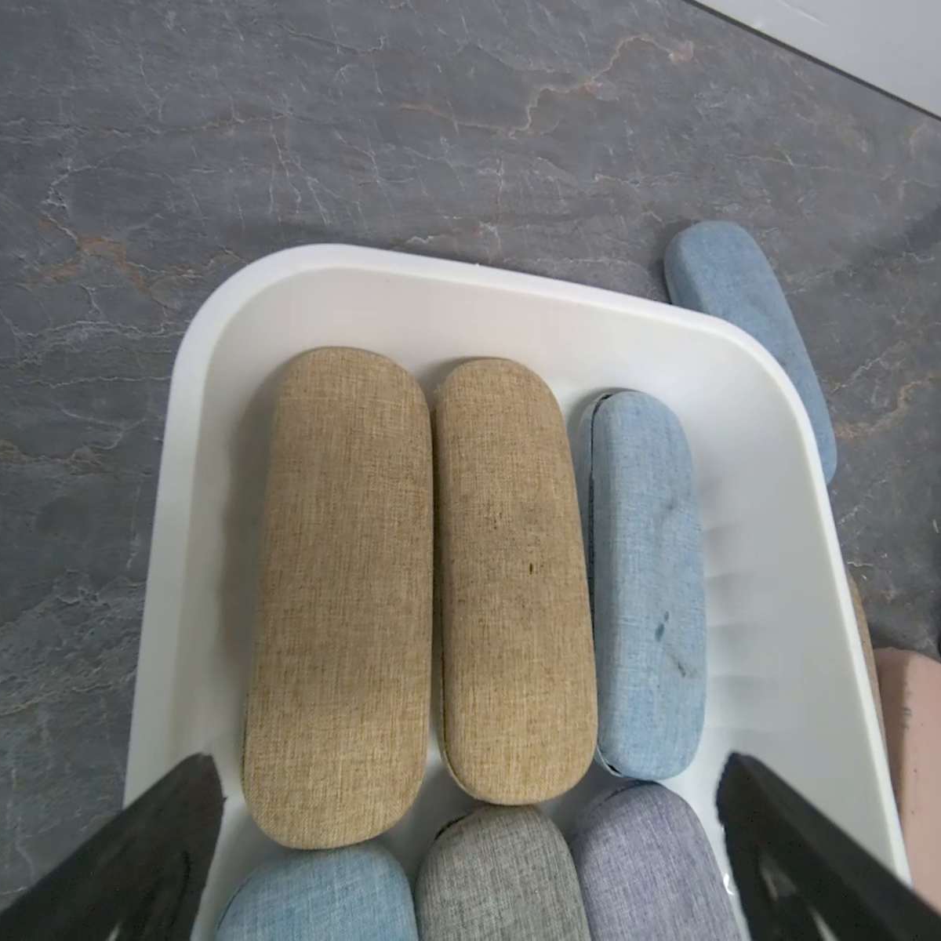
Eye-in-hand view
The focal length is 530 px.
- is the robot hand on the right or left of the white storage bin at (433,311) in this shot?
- Right.
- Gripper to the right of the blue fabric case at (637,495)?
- Nope.
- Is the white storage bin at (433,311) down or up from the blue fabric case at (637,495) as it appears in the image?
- Up.
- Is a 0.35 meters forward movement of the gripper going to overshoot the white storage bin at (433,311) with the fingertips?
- Yep.
